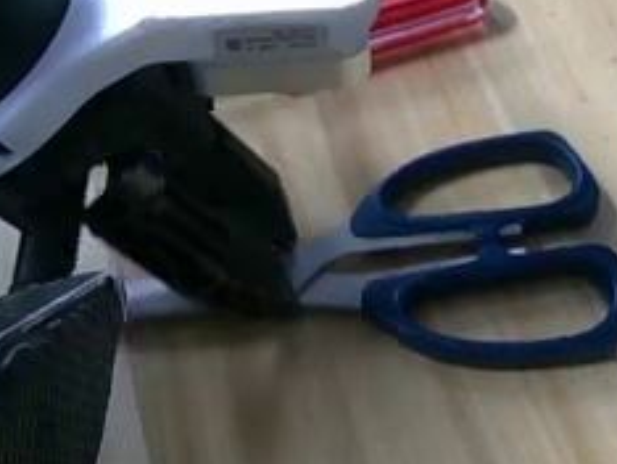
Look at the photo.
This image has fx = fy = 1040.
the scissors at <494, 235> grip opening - 3.6 inches
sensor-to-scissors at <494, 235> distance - 12.3 inches
